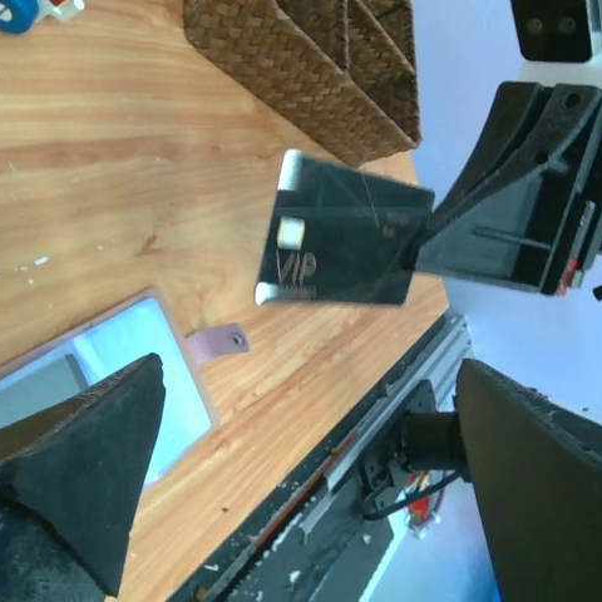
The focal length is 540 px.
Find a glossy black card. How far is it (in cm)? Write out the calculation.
Position in the image: (350, 216)
Edges: (331, 302), (360, 172)
Apparent span = sqrt((360 - 331)^2 + (302 - 172)^2) = 133 px
True span: about 5.1 cm
Depth = focal length * true span / apparent span = 540 * 5.1 / 133 = 20.7 cm
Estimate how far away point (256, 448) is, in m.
0.41
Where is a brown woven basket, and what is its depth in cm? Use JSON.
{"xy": [317, 53], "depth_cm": 41.1}
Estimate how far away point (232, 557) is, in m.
0.38
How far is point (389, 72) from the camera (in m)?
0.58
